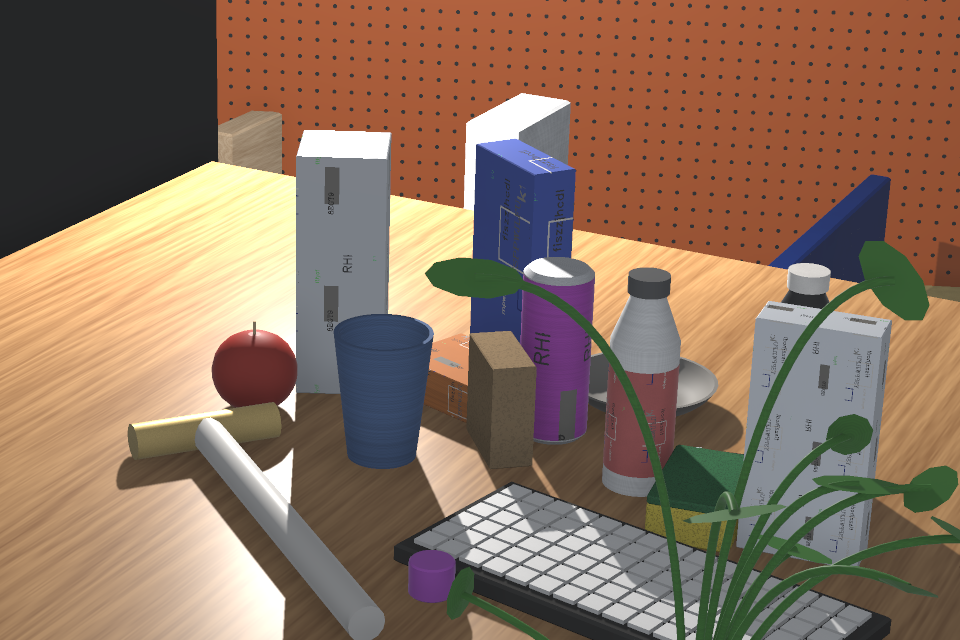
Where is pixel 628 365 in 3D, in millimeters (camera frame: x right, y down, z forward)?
(104, 32, 1517)

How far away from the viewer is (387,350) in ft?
5.035

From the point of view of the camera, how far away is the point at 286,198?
7.065 feet

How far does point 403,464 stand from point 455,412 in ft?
0.312

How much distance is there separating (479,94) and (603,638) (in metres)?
2.574

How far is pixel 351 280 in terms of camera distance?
65.68 inches

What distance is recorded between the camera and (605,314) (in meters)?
1.884

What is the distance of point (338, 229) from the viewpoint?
1.653 meters

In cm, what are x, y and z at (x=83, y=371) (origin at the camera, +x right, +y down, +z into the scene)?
(-31.7, 4.1, 173.0)

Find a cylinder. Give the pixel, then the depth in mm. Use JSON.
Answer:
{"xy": [430, 575], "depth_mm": 1387}

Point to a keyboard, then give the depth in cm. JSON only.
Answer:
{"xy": [608, 573], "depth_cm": 140.5}

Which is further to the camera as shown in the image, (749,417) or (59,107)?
(59,107)

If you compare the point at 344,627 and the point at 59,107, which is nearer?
the point at 344,627

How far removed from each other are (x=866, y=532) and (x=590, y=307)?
270 millimetres

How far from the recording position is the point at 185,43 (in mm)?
2172

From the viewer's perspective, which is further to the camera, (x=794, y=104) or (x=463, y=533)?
(x=794, y=104)

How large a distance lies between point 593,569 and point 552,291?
0.251m

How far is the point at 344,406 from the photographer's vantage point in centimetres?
157.4

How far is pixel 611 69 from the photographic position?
381.7 centimetres
